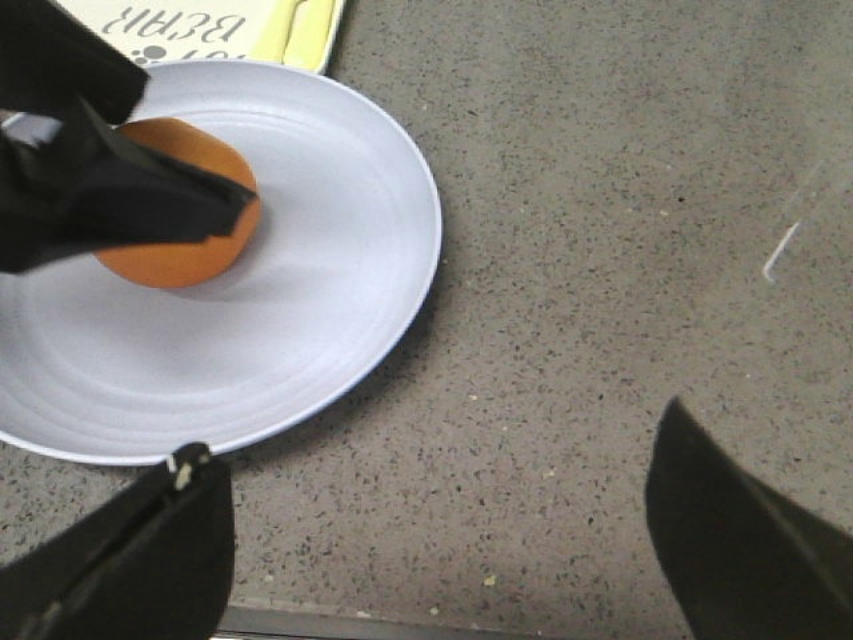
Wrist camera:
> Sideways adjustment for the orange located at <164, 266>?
Roughly 0.112 m to the left for the orange located at <164, 266>.
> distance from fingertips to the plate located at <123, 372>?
My estimate: 0.209 m.
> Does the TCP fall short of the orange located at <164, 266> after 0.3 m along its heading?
no
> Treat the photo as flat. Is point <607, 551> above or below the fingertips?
Point <607, 551> appears below the fingertips in the photo.
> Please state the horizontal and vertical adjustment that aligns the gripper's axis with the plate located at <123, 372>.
In the tool frame, pointing the fingers straight at the plate located at <123, 372> calls for a shift of 0.131 m to the left and 0.055 m down.
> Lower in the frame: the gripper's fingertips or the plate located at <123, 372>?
In the frame, the gripper's fingertips appear lower than the plate located at <123, 372>.
